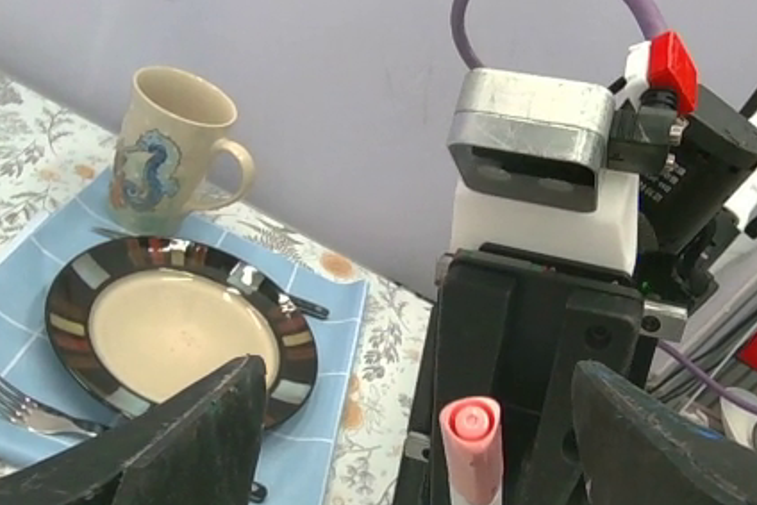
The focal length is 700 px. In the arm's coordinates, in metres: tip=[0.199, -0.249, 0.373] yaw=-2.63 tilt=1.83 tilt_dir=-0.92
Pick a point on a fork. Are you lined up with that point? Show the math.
Fork: pixel (18, 407)
Spot straight below the gripper: below the picture
Gap right in the picture ≈ -0.137 m
Gap up in the picture ≈ 0.235 m
Picture right, in the arm's axes = (cos(yaw), sin(yaw)) = (cos(-2.63), sin(-2.63)) = (-0.872, -0.490)
Picture up, in the arm's axes = (-sin(yaw), cos(yaw)) = (0.490, -0.872)
Move = gap right × picture right + gap up × picture up = -0.137 × (-0.872, -0.490) + 0.235 × (0.490, -0.872) = (0.235, -0.138) m
Goal = tip + move = (0.199, -0.249) + (0.235, -0.138) = (0.434, -0.387) m
Distance to move = √(0.235² + (-0.138)²) = 0.273 m
Lined up (within 0.02 m)? 0.273 ≥ 0.02, so no
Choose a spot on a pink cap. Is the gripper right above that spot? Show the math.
Pink cap: pixel (470, 420)
Spot straight below the gripper: below the picture
Gap right in the picture ≈ 0.010 m
Gap up in the picture ≈ -0.013 m, ignoring height (the point only appears above the landing spot because of the viewpoint)
Picture right, in the arm's axes = (cos(yaw), sin(yaw)) = (cos(-2.63), sin(-2.63)) = (-0.872, -0.490)
Picture up, in the arm's axes = (-sin(yaw), cos(yaw)) = (0.490, -0.872)
Move = gap right × picture right + gap up × picture up = 0.010 × (-0.872, -0.490) + (-0.013) × (0.490, -0.872) = (-0.015, 0.006) m
Goal = tip + move = (0.199, -0.249) + (-0.015, 0.006) = (0.184, -0.243) m
Distance to move = √((-0.015)² + 0.006²) = 0.016 m
Lined up (within 0.02 m)? 0.016 < 0.02, so yes
